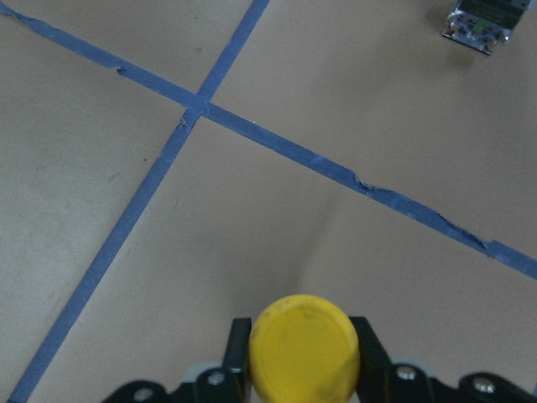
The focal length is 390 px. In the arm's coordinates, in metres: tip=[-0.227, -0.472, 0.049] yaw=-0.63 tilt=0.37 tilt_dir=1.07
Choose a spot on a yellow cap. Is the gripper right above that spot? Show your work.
Yellow cap: at (304, 346)
Spot straight below the gripper: (299, 344)
Offset right in the image ≈ 0.001 m
Offset up in the image ≈ 0.002 m
Image right, in the arm's axes = (cos(yaw), sin(yaw)) = (cos(-0.63), sin(-0.63)) = (0.808, -0.589)
Image up, in the arm's axes = (-sin(yaw), cos(yaw)) = (0.589, 0.808)
Move = offset right × image right + offset up × image up = 0.001 × (0.808, -0.589) + 0.002 × (0.589, 0.808) = (0.002, 0.001) m
Goal = tip + move = (-0.227, -0.472) + (0.002, 0.001) = (-0.225, -0.471) m
Distance to move = √(0.002² + 0.001²) = 0.002 m
Lined up (within 0.02 m)? 0.002 < 0.02, so yes
